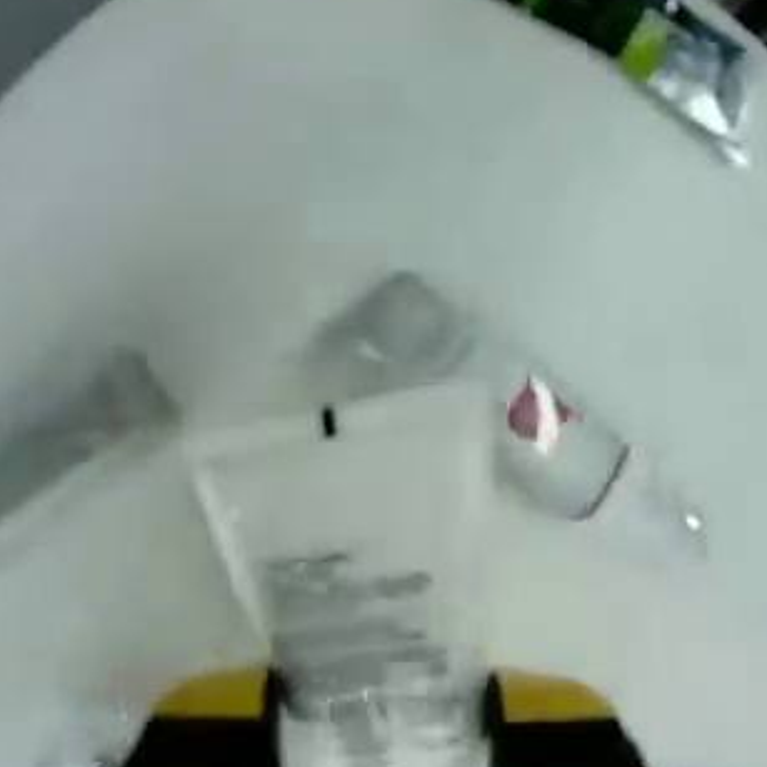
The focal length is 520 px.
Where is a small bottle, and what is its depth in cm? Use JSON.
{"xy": [568, 460], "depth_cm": 13.3}
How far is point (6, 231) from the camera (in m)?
0.14
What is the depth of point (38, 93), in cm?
14.3
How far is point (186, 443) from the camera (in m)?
0.15
